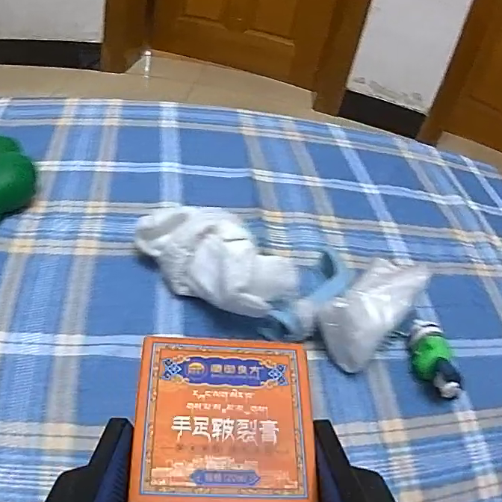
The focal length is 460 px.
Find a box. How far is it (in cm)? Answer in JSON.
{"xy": [224, 430], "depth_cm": 10.7}
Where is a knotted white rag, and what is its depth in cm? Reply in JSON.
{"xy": [203, 252], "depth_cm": 21.6}
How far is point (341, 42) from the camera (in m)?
1.46
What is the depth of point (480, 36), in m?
1.31
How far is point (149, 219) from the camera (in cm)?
23.1
